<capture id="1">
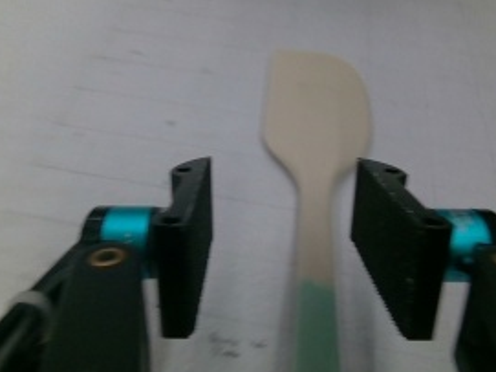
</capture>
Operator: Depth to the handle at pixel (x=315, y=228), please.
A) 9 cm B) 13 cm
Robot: B) 13 cm
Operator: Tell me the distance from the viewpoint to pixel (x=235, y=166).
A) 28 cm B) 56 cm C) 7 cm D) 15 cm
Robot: D) 15 cm
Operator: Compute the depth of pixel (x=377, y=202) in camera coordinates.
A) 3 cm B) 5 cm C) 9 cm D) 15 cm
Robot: C) 9 cm
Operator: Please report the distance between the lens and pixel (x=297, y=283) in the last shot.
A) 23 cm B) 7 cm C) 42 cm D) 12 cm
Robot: D) 12 cm
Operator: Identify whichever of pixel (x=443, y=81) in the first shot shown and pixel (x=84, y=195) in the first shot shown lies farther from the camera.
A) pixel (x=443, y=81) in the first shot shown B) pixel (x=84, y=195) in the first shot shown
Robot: A) pixel (x=443, y=81) in the first shot shown
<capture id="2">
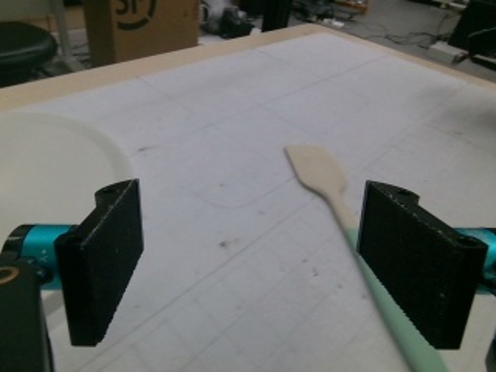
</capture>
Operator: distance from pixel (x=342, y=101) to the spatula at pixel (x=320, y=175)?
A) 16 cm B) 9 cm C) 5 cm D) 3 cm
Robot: A) 16 cm
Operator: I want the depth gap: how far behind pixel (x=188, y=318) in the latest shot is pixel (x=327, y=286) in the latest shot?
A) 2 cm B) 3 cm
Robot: B) 3 cm
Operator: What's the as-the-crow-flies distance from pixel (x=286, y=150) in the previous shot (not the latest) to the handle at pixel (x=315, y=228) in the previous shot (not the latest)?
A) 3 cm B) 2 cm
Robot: A) 3 cm
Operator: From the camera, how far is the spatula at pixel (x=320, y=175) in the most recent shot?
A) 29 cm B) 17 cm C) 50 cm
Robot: A) 29 cm
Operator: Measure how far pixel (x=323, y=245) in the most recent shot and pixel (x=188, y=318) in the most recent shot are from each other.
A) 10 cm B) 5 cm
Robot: A) 10 cm
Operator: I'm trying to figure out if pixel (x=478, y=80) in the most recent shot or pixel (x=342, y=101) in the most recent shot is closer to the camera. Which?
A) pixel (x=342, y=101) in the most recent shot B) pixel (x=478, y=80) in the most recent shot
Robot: A) pixel (x=342, y=101) in the most recent shot
